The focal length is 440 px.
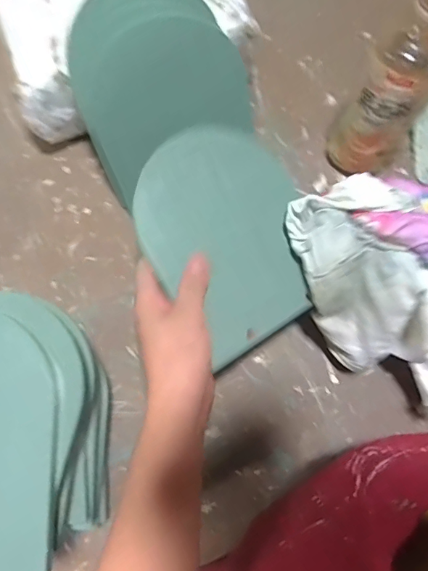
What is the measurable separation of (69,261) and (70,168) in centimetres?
10.7

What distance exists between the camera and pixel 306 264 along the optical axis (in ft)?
1.17

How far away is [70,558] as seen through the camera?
0.41 metres

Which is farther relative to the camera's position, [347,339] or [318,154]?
[318,154]

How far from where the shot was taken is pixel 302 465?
0.42m

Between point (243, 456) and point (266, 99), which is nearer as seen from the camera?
point (243, 456)

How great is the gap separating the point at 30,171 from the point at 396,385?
45.1 cm

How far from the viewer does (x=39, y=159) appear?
0.50m

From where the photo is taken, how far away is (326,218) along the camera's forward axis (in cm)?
33.9

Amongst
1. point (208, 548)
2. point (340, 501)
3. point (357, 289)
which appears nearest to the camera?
point (340, 501)

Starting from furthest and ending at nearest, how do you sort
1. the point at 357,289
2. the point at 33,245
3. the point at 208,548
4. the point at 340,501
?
the point at 33,245 → the point at 208,548 → the point at 357,289 → the point at 340,501

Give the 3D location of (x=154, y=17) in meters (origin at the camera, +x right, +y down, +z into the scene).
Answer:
(-0.047, -0.214, 0.355)

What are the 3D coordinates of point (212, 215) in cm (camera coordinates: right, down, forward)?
(-0.1, -5.7, 36.5)

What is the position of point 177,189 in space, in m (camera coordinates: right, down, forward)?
(-0.029, -0.077, 0.354)

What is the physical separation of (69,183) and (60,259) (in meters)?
0.09

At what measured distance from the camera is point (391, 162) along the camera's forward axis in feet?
1.63

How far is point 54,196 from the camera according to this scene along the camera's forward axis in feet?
1.60

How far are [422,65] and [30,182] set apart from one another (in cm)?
39.6

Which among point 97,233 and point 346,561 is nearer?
point 346,561

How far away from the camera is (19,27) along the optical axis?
0.41 meters

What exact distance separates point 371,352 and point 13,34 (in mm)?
433

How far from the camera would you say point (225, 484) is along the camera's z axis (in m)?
0.42

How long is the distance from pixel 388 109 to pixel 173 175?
19.0cm
